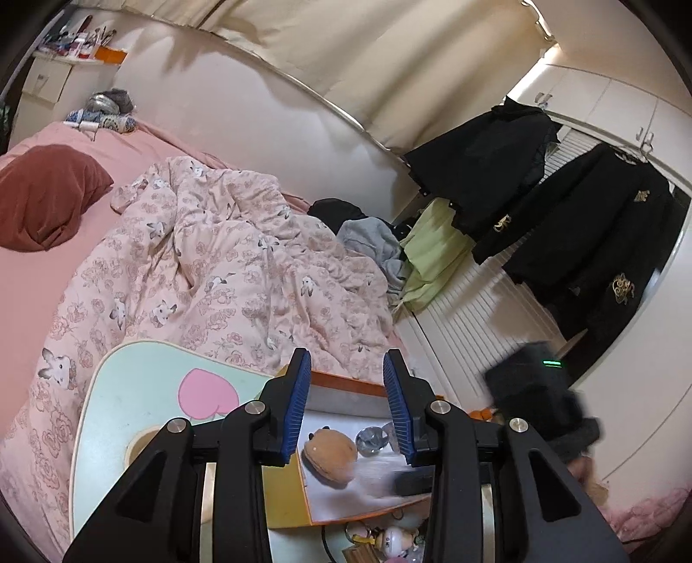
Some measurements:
From where this photo was taken, how far away is point x=148, y=383 in m?
=> approx. 0.166 metres
Taking point x=299, y=509 as the closer one, how much farther is point x=307, y=234 in m?
=> approx. 0.982 metres
What depth does the camera see point x=549, y=290 at in m?
=> approx. 0.656 metres
